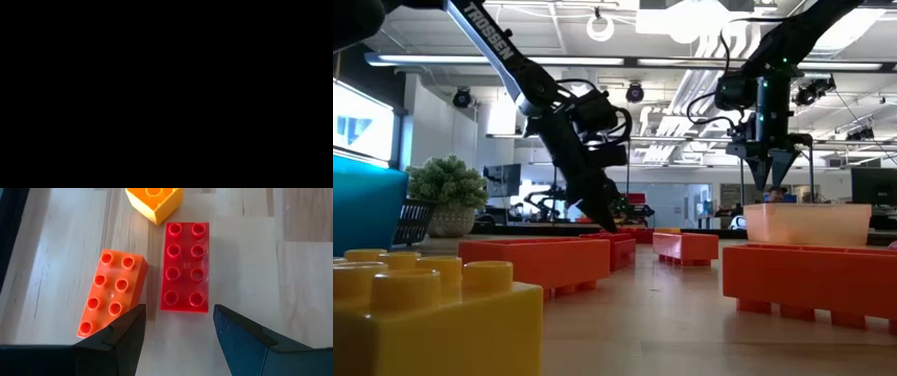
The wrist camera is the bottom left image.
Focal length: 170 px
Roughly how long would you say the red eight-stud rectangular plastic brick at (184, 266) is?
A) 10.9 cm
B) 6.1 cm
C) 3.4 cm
B
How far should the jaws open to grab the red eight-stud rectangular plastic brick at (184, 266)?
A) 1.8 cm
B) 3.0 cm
B
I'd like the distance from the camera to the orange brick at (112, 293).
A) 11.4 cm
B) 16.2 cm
A
